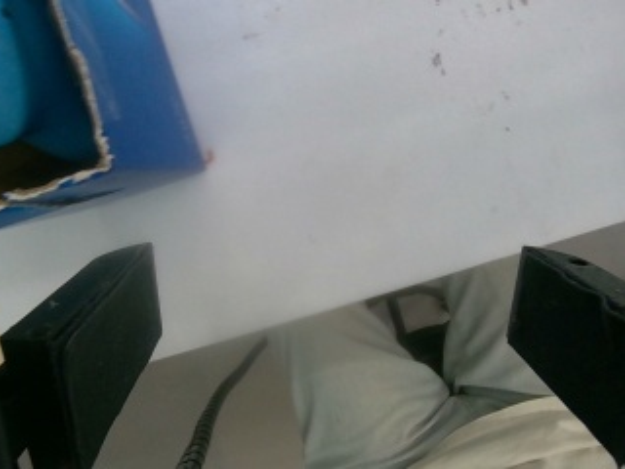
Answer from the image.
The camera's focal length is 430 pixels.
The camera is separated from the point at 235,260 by 13 inches.
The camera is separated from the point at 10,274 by 13 inches.
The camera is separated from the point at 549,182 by 13 inches.
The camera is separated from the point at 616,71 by 13 inches.
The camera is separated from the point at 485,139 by 13 inches.
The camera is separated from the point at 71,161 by 10 inches.
